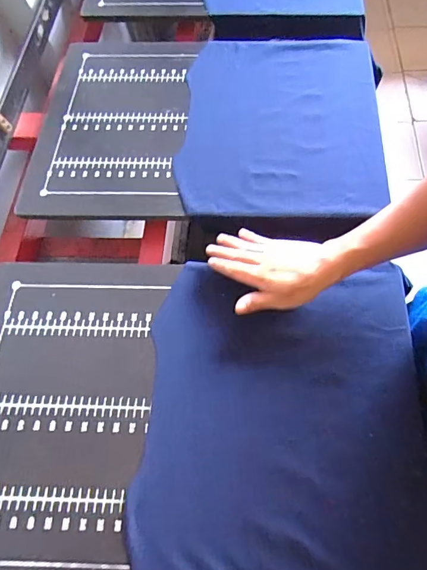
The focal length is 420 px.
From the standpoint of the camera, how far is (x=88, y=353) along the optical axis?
606 millimetres

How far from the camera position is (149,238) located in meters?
0.775

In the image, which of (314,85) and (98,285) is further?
(314,85)

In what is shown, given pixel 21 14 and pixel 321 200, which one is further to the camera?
pixel 21 14

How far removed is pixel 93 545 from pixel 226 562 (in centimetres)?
15.2

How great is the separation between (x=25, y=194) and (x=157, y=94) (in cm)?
30.1

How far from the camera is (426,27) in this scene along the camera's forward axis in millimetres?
1926

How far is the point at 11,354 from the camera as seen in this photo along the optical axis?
617 mm

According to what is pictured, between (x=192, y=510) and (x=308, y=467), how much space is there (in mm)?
139

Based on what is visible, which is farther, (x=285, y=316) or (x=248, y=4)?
(x=248, y=4)

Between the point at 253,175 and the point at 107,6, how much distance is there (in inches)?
21.89

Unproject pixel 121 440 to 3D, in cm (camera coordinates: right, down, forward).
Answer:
(-10.9, 18.7, 56.2)

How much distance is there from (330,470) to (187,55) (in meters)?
0.758

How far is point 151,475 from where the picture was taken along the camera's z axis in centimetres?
53.1

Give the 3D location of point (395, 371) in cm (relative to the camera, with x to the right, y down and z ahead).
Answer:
(23.4, 11.0, 53.2)

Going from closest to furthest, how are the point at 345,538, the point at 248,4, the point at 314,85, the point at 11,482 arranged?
the point at 345,538
the point at 11,482
the point at 314,85
the point at 248,4

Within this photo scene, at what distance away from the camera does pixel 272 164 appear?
2.200 feet

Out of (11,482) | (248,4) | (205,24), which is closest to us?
(11,482)

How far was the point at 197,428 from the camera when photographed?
0.537 m

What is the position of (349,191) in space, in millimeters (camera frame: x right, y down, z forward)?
(218, -149, 635)

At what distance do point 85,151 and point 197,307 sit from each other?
1.159 ft

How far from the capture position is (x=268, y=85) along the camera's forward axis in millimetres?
731

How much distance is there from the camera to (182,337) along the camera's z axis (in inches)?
23.19
